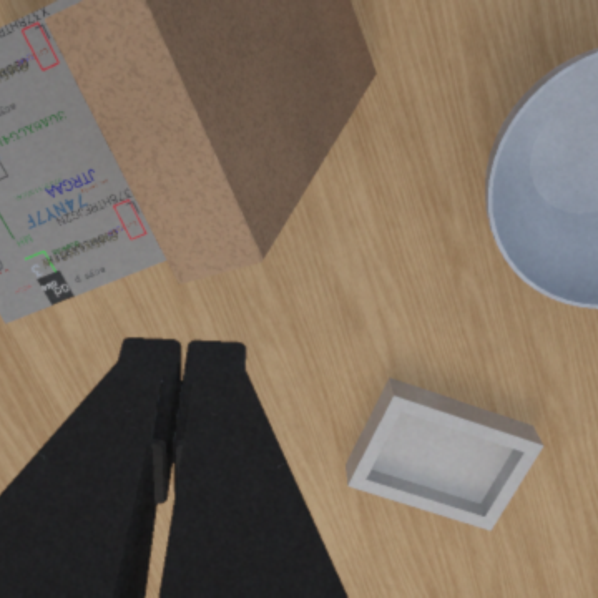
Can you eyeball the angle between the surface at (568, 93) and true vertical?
52 degrees
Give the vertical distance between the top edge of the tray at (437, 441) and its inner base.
0.5 inches
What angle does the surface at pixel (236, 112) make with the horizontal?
73 degrees
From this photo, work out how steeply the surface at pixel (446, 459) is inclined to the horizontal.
0 degrees
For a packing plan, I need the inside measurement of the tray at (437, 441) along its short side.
2.1 inches
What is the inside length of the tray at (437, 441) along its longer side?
3.2 inches
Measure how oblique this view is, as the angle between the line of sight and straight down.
25 degrees
